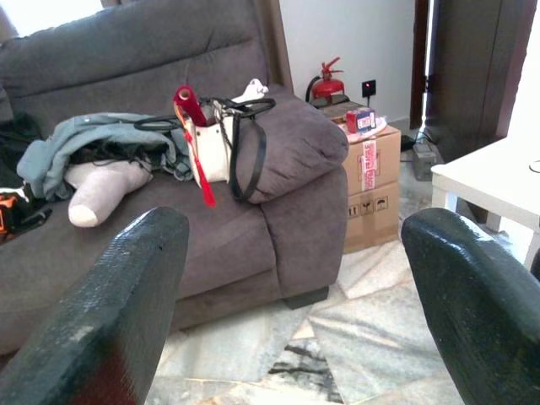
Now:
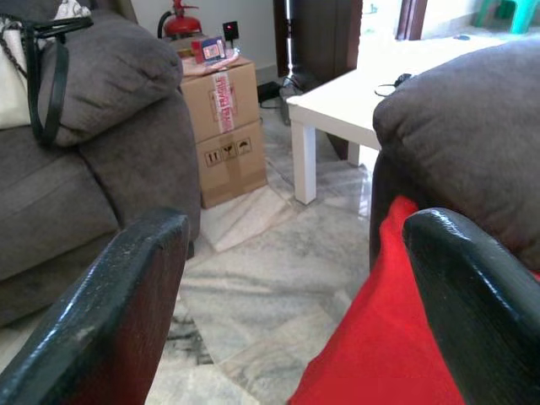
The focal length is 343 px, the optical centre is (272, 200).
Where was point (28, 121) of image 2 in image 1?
[226, 179]
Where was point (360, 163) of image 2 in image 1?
[501, 229]
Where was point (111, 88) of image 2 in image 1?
[297, 163]
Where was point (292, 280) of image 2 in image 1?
[421, 340]
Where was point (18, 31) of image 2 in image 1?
[232, 117]
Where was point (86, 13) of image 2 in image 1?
[265, 91]
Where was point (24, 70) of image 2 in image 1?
[231, 143]
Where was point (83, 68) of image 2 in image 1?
[277, 147]
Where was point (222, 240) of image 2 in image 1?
[353, 288]
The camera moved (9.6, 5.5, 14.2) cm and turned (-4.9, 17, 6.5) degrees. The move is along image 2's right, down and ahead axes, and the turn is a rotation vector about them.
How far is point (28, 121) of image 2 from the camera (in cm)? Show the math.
Same point in image 1: (226, 179)
Lens distortion: small
Corrected for the turn = (226, 179) rotated by (4.9, -17, -6.5) degrees = (110, 158)
Disparity in x = 110 − 28 = 82 px
Pixels from centre = 110 − 272 = -162 px
Depth = (focal length × move right − pixels from centre × move ahead) / disparity = (343 × 9.6 − (-162) × 14.2) / 82 = (3292.8 − (-2300.4)) / 82 = 5593.2 / 82 = 68.2 cm
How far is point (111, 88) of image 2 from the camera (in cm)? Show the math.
Same point in image 1: (297, 163)
Lens distortion: small
Corrected for the turn = (297, 163) rotated by (4.9, -17, -6.5) degrees = (187, 135)
Disparity in x = 187 − 111 = 76 px
Pixels from centre = 187 − 272 = -85 px
Depth = (focal length × move right − pixels from centre × move ahead) / disparity = (343 × 9.6 − (-85) × 14.2) / 76 = (3292.8 − (-1207)) / 76 = 4499.8 / 76 = 59.2 cm
